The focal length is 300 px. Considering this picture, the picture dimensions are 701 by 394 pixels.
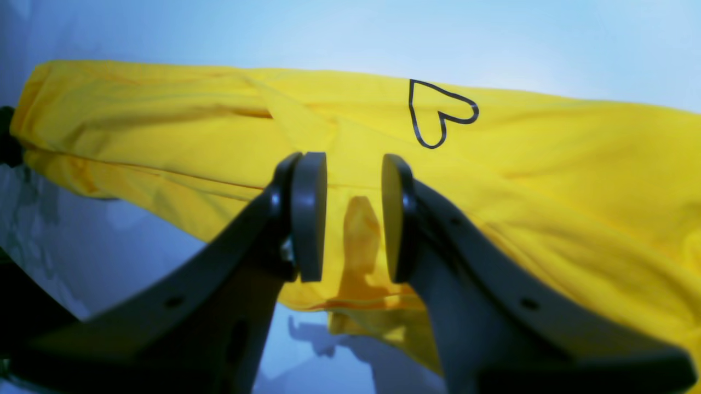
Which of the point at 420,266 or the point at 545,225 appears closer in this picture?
the point at 420,266

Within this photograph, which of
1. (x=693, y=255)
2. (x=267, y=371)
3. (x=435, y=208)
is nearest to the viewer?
(x=435, y=208)

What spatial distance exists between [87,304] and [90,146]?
0.180m

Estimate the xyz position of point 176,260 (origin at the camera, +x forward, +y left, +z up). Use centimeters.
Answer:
(28.4, 16.5, -6.0)

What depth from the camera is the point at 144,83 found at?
0.967 ft

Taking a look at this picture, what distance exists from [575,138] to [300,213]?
0.166 metres

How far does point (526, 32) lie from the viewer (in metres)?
0.176

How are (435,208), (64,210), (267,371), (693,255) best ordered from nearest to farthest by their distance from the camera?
1. (435,208)
2. (693,255)
3. (267,371)
4. (64,210)

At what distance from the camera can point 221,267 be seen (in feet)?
0.215

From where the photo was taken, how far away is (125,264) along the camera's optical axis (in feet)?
1.030

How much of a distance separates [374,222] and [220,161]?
13.9cm

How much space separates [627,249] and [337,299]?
0.171 m

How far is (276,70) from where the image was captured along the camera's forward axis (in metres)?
0.239

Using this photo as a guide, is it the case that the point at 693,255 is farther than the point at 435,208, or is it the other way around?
the point at 693,255

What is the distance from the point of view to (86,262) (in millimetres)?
338

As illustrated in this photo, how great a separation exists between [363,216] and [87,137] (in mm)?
318

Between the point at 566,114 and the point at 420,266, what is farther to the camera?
the point at 566,114

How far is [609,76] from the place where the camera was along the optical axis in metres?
0.161

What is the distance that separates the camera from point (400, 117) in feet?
0.671

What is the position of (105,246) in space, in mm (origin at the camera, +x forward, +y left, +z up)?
(326, 269, -54)

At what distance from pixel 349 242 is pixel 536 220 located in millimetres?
117

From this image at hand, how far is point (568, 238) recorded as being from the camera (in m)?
0.166

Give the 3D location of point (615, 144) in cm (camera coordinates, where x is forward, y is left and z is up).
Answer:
(16.0, -14.3, 2.8)
